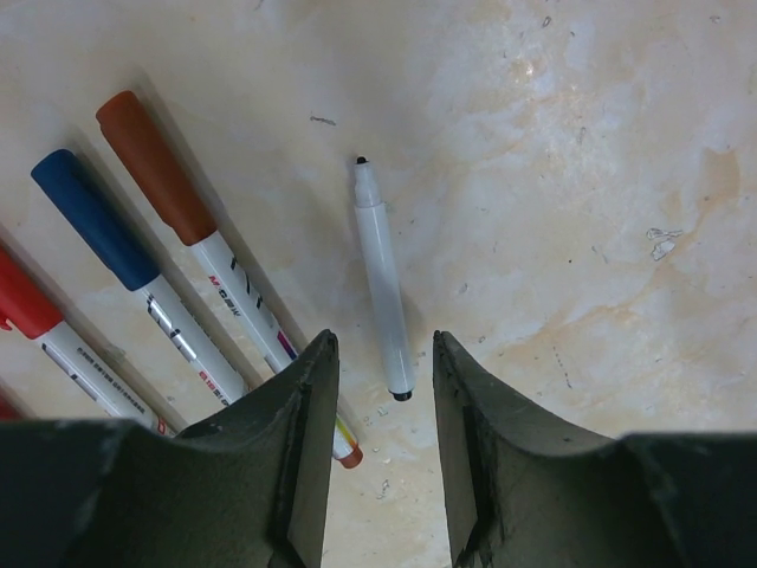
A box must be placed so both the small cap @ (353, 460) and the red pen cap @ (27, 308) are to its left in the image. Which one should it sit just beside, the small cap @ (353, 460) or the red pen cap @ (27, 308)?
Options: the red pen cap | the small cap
the small cap
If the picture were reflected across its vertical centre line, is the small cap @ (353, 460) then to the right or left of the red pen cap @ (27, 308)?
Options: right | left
left
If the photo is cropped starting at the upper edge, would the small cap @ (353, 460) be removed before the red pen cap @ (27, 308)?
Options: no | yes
no
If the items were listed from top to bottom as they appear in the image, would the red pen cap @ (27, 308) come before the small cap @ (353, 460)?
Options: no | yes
yes
